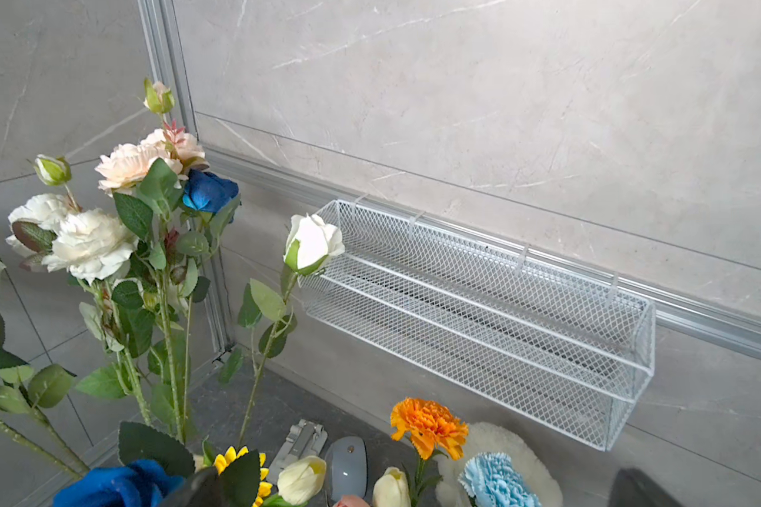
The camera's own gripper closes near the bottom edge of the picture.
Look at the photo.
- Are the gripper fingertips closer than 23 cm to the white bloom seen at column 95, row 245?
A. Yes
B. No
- B. No
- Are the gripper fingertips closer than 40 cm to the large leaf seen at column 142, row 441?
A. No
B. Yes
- B. Yes
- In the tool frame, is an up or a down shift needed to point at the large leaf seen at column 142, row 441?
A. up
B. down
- B. down
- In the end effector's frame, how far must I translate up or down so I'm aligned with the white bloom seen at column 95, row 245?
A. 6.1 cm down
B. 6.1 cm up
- A. 6.1 cm down
